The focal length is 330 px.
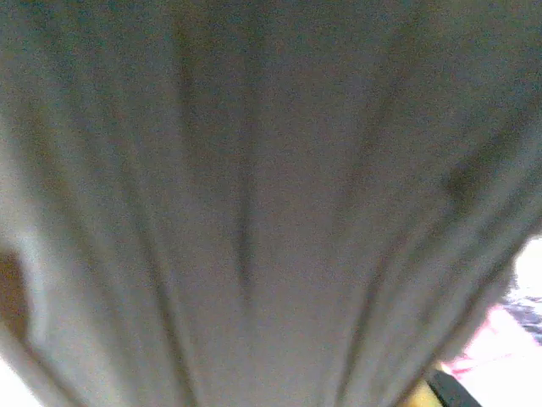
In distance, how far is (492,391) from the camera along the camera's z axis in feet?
1.252

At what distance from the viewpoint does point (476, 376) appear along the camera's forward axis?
1.295 ft

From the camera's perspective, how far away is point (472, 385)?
0.382 metres

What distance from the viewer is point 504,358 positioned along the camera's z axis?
0.432 meters

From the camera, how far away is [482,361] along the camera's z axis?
0.418 metres

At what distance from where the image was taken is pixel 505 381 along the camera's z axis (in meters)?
0.399
